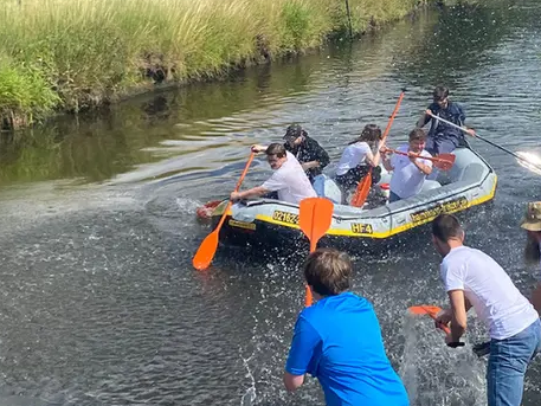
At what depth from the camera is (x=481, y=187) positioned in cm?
1153

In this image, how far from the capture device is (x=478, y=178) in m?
11.7

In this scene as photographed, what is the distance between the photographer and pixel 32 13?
19.4m

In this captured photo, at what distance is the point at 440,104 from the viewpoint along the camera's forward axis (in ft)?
42.9

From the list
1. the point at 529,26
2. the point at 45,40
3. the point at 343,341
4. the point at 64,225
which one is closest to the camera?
the point at 343,341

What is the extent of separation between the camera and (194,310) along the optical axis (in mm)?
9427

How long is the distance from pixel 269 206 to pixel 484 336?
9.99 feet

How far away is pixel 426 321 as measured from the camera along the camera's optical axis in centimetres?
847

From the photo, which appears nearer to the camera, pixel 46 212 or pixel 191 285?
pixel 191 285

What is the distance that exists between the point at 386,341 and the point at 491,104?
11.3 m

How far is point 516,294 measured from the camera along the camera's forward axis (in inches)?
207

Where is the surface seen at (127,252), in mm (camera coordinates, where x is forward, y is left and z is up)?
(11045, 1593, -557)

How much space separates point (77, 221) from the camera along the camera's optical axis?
12366 millimetres

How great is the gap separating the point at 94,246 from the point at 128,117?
8163 mm

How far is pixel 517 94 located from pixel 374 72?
4.64 m

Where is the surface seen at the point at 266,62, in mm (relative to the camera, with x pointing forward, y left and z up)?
(25071, 82, 3642)

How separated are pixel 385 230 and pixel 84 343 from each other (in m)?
3.53

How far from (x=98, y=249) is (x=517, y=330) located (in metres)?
6.89

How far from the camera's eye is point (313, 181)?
1206cm

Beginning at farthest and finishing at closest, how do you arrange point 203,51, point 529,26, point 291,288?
1. point 529,26
2. point 203,51
3. point 291,288

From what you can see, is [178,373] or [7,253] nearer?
[178,373]

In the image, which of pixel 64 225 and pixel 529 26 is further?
pixel 529 26

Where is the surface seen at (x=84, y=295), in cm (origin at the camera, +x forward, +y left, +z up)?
(986, 184, -92)
